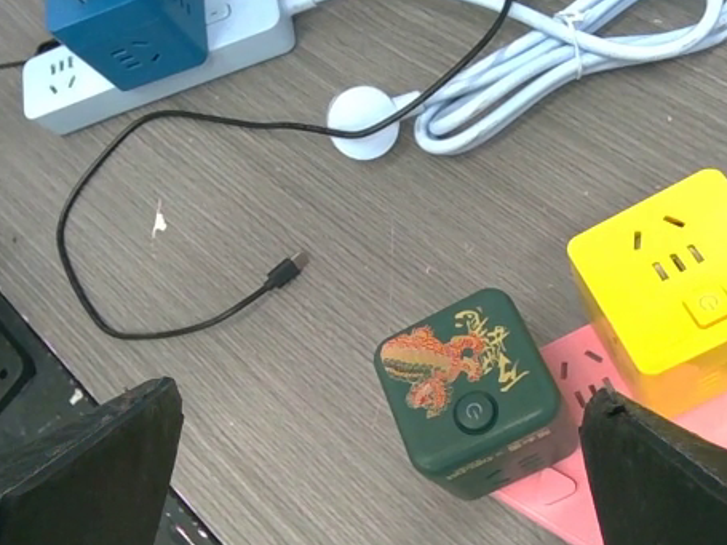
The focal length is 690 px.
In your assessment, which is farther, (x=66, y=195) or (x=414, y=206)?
(x=66, y=195)

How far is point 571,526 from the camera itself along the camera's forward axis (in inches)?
10.15

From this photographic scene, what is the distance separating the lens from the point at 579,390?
278mm

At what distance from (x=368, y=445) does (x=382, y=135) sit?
0.15 m

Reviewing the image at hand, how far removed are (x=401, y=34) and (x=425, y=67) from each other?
0.089ft

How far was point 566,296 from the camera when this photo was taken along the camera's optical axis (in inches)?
12.73

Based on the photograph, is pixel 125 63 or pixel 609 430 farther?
pixel 125 63

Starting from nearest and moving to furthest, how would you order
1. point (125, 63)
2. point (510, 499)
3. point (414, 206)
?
point (510, 499) < point (414, 206) < point (125, 63)

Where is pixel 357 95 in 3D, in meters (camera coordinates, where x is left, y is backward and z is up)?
(0.003, -0.345, 0.086)

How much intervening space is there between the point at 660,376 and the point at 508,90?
166 mm

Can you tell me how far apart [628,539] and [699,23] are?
30.2cm

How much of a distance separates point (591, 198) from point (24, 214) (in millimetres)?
345

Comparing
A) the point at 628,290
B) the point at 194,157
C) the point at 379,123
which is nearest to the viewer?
the point at 628,290

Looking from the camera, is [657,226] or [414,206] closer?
[657,226]

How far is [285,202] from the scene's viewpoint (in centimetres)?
38.8

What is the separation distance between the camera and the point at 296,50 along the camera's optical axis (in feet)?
1.36

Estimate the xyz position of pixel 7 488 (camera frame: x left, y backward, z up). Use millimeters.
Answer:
(46, -88, -28)

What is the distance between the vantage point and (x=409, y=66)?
0.39 meters

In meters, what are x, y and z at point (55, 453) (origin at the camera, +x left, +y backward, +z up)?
(0.046, -0.103, -0.027)

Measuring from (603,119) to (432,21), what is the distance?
112 mm

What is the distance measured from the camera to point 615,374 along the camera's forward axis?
10.78 inches

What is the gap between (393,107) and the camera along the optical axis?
348 millimetres

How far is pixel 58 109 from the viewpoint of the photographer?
42.7 cm
